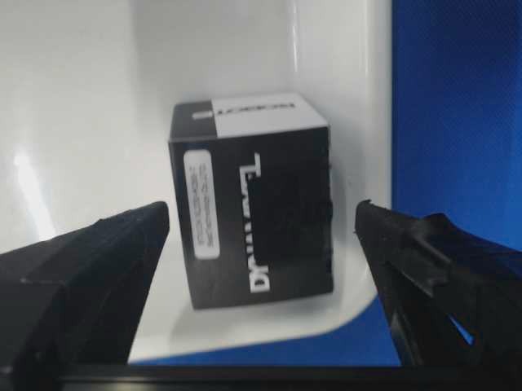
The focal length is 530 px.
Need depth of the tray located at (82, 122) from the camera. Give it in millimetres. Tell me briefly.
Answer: The camera is separated from the tray located at (82, 122) by 198mm.
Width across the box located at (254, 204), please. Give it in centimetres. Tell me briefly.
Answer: The box located at (254, 204) measures 4.3cm across.
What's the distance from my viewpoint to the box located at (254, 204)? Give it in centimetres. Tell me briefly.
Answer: The estimated depth of the box located at (254, 204) from the camera is 14.7cm.
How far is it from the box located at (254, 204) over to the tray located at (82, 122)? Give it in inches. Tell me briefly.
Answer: The box located at (254, 204) and the tray located at (82, 122) sit about 3.5in from each other.
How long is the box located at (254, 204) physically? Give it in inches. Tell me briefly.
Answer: Based on the photo, the length of the box located at (254, 204) is estimated at 2.7in.
